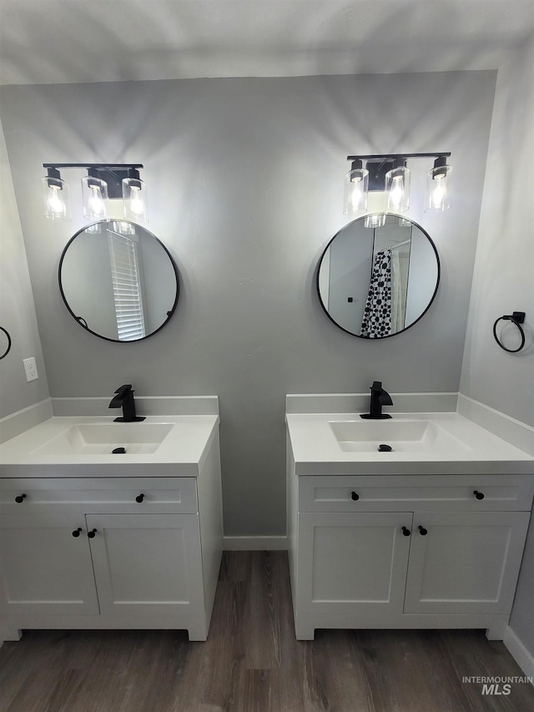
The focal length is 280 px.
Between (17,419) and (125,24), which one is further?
(17,419)

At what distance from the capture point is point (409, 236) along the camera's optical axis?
4.61 ft

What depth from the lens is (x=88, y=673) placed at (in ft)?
3.86

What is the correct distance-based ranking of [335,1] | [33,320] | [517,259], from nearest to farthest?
1. [335,1]
2. [517,259]
3. [33,320]

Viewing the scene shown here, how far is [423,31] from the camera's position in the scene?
43.8 inches

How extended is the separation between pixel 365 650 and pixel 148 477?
1222 millimetres

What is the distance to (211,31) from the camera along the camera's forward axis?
1.10 metres

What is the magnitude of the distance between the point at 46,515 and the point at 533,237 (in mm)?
2254

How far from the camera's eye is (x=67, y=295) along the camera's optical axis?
1.46 meters

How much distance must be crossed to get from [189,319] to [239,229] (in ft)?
1.71

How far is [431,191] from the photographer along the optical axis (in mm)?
1250

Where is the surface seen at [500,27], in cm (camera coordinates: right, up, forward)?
(90, 127, 110)

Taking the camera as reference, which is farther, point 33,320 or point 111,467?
point 33,320

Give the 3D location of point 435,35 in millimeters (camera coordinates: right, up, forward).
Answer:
(669, 1275, 1127)

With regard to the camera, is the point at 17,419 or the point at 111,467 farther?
the point at 17,419

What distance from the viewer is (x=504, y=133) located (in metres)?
1.25

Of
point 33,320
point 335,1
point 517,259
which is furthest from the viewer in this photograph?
point 33,320

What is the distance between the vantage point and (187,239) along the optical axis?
1434mm

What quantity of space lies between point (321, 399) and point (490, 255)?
1060 mm

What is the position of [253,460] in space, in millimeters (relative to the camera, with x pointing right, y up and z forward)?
(-80, -604, 1639)

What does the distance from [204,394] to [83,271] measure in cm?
88

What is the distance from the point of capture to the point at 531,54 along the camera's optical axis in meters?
1.12

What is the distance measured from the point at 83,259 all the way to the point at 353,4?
1.52 metres
